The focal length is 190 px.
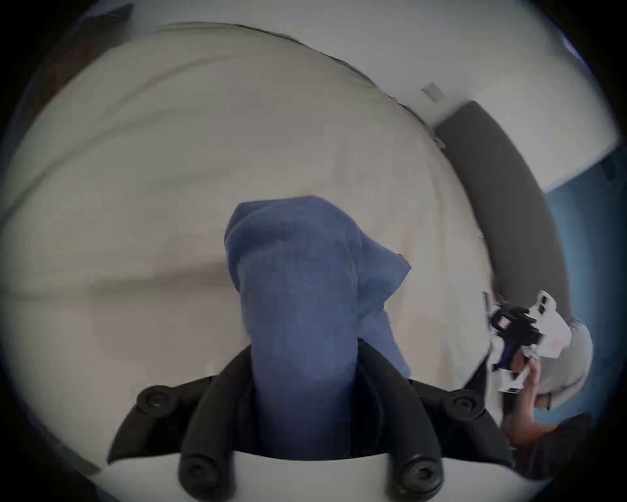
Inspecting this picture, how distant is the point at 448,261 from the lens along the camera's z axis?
402 millimetres

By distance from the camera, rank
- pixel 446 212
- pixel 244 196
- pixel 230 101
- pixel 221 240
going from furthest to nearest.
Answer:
pixel 446 212, pixel 230 101, pixel 244 196, pixel 221 240

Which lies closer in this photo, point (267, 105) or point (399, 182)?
point (267, 105)

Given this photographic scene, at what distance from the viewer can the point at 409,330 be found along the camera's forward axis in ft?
0.843

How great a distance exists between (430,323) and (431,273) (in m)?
0.105

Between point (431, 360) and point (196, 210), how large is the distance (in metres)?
0.436

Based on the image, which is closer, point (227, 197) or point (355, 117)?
point (227, 197)

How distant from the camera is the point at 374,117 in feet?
1.609

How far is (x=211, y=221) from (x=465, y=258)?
700 mm

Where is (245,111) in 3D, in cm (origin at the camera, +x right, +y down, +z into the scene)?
(-11.3, -23.3, 23.8)

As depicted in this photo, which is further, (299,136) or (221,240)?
(299,136)

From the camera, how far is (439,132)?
1026 mm

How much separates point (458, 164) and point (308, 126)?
4.019 ft

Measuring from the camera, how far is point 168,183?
0.156 metres

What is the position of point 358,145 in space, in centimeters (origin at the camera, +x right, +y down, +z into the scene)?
(9.6, -23.0, 35.4)

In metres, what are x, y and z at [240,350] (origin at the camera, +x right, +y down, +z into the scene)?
(-0.068, 0.091, 0.148)

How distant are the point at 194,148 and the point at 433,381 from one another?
1.803 ft

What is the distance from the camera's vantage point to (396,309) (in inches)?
10.00

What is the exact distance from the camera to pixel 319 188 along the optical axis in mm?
255

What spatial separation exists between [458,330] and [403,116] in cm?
101.5

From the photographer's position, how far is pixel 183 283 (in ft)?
0.463

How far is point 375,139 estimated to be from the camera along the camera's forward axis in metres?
0.415

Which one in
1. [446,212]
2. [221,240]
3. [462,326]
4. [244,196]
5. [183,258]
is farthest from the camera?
[446,212]
